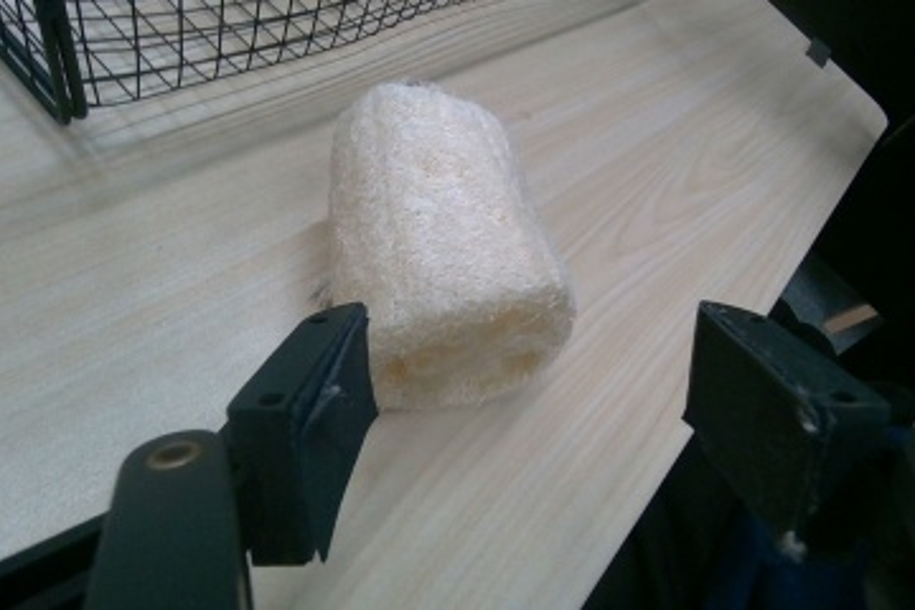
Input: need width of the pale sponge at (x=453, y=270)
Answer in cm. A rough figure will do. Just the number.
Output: 5
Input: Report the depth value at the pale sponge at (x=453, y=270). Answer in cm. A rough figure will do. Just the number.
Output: 12
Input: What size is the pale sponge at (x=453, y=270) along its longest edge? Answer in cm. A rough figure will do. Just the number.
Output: 9
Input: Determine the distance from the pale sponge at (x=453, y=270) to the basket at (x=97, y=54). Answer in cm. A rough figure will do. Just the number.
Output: 16
